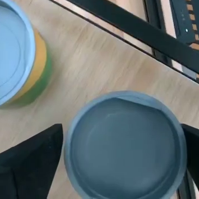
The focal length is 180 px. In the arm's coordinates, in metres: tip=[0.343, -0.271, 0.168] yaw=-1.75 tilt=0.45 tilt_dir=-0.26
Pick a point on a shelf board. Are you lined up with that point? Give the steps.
Shelf board: pixel (96, 59)
Spot straight below the gripper: (123, 130)
Gap right in the image: about -0.017 m
Gap up in the image: about 0.051 m
Image right, in the arm's axes = (cos(yaw), sin(yaw)) = (cos(-1.75), sin(-1.75)) = (-0.178, -0.984)
Image up, in the arm's axes = (-sin(yaw), cos(yaw)) = (0.984, -0.178)
Move = gap right * image right + gap up * image up = -0.017 * (-0.178, -0.984) + 0.051 * (0.984, -0.178) = (0.053, 0.008) m
New position = tip + move = (0.343, -0.271) + (0.053, 0.008) = (0.396, -0.263) m
Distance to move = sqrt(0.053^2 + 0.008^2) = 0.054 m
Lined up (within 0.02 m)? 0.054 >= 0.02, so no
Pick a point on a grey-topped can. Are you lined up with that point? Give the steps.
Grey-topped can: pixel (124, 144)
Spot straight below the gripper: (123, 130)
Gap right in the image: about 0.000 m
Gap up in the image: about -0.007 m
Image right, in the arm's axes = (cos(yaw), sin(yaw)) = (cos(-1.75), sin(-1.75)) = (-0.178, -0.984)
Image up, in the arm's axes = (-sin(yaw), cos(yaw)) = (0.984, -0.178)
Move = gap right * image right + gap up * image up = 0.000 * (-0.178, -0.984) + (-0.007) * (0.984, -0.178) = (-0.007, 0.001) m
New position = tip + move = (0.343, -0.271) + (-0.007, 0.001) = (0.336, -0.270) m
Distance to move = sqrt((-0.007)^2 + 0.001^2) = 0.007 m
Lined up (within 0.02 m)? 0.007 < 0.02, so yes
